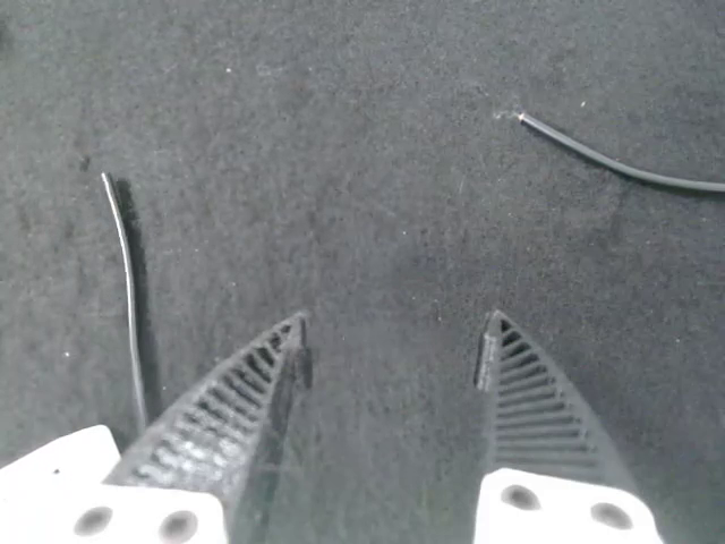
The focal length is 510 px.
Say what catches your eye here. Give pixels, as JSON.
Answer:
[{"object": "thin black cable", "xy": [129, 295]}]

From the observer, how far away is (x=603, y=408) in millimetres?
148

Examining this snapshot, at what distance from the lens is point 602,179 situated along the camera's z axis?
0.157 meters

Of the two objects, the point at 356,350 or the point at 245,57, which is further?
the point at 245,57

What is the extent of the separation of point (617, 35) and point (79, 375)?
0.697ft

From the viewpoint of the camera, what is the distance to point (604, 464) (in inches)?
3.37

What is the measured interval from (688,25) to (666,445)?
12.6 cm

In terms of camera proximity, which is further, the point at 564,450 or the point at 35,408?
the point at 35,408

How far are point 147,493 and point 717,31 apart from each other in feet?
0.636

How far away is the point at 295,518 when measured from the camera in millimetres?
161

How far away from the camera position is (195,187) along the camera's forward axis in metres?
0.184

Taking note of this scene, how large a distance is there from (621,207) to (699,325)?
0.040m

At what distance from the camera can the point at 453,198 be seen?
165mm

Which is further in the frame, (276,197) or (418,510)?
(276,197)

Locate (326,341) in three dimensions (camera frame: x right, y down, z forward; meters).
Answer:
(-0.010, 0.025, 0.167)

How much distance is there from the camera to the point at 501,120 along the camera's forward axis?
0.166 meters

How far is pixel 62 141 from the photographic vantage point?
198 mm

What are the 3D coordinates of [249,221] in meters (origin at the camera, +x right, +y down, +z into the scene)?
(-0.037, -0.015, 0.178)
